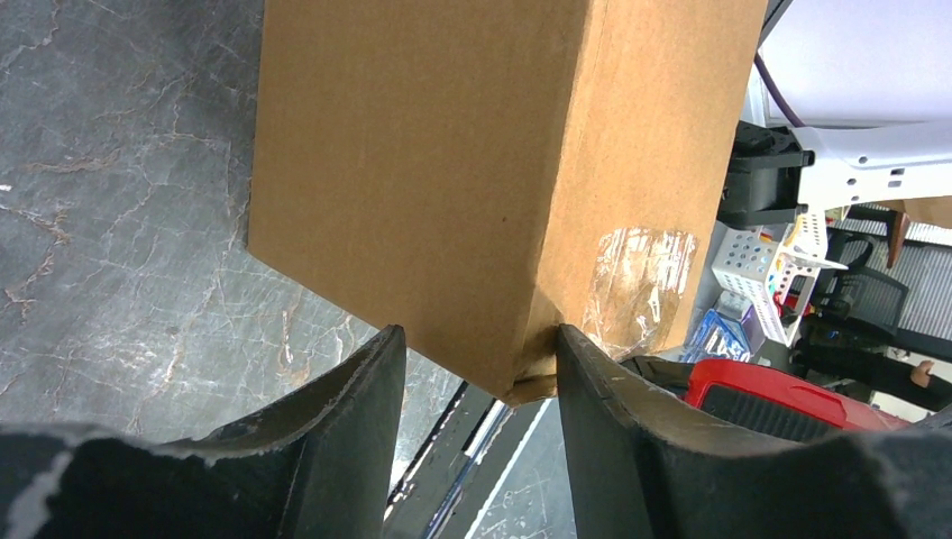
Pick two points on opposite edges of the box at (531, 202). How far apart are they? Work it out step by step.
True size ≈ 21.6 cm
Edges: (250, 202), (717, 202)
Size in the image = 717 − 250 = 467 px
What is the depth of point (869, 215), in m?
3.149
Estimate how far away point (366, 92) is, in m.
0.167
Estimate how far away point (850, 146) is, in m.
0.388
